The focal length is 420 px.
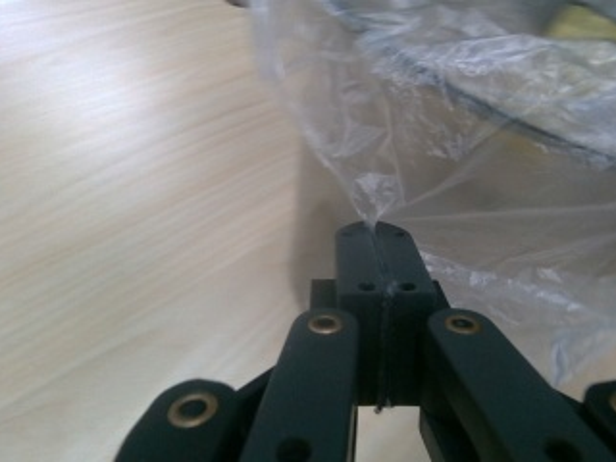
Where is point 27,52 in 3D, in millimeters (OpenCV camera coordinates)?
(-213, -136, 327)

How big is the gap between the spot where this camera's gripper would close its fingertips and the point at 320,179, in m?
0.182

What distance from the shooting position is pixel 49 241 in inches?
9.04

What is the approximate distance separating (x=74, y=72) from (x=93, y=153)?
0.092 m

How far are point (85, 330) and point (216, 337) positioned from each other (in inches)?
2.40

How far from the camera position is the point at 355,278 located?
8.7 cm

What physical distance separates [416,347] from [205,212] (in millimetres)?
198

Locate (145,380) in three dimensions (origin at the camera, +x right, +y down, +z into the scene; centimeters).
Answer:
(-7.4, 6.8, 19.3)

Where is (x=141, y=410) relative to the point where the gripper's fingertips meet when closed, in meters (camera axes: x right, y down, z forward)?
(-0.088, 0.071, 0.072)

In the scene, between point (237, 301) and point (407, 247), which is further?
point (237, 301)

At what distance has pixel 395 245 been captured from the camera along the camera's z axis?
10.4 centimetres

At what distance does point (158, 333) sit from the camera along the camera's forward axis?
0.679 ft

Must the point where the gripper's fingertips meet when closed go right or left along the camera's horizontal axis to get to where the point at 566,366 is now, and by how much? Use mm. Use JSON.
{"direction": "right", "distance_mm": 122}

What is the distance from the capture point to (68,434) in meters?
0.176

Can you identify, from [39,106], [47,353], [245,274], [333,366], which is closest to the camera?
[333,366]

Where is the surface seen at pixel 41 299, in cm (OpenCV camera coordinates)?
(-13.0, 3.3, 21.0)

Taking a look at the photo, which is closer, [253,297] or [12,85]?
[253,297]

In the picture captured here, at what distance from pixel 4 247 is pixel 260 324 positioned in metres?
0.139

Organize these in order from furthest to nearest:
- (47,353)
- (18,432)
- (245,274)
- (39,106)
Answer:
(39,106) → (245,274) → (47,353) → (18,432)

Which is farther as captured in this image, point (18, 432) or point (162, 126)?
point (162, 126)

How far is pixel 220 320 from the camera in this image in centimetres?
21.6

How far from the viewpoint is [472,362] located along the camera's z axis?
6.1 cm

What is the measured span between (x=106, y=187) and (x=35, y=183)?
3.9cm

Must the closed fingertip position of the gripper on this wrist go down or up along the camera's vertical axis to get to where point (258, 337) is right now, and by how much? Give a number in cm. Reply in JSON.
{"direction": "down", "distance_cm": 4.7}

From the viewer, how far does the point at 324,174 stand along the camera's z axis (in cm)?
29.3

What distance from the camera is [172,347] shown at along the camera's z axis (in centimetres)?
20.4

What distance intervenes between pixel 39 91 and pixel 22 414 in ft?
0.739
